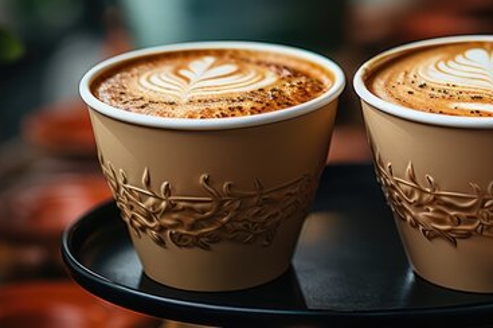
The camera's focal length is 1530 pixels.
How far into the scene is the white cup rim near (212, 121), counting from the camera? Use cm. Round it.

51 centimeters

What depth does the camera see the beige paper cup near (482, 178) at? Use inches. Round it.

20 inches

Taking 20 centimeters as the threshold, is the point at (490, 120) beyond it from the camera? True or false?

true

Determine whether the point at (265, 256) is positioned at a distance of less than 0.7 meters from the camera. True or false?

true

